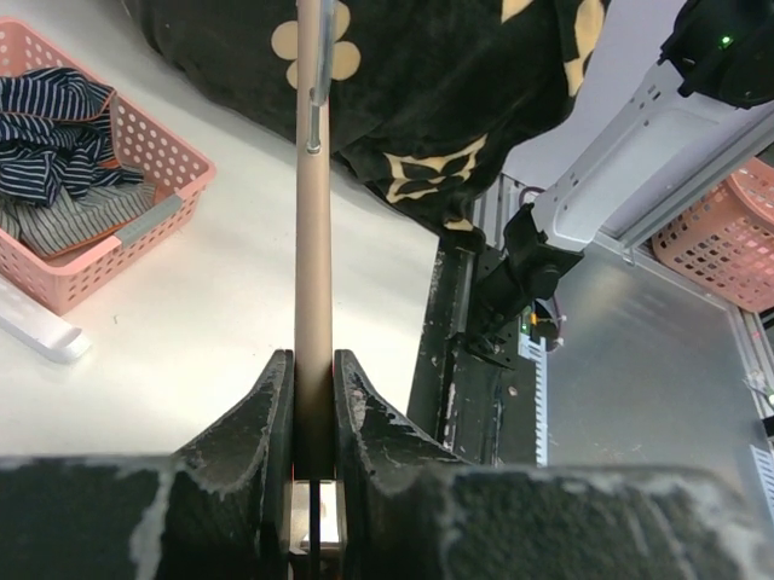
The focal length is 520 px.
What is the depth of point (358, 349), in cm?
57.7
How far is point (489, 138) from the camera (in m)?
0.651
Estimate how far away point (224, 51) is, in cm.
64.0
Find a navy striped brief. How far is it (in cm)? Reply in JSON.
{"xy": [48, 109], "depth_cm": 46.2}
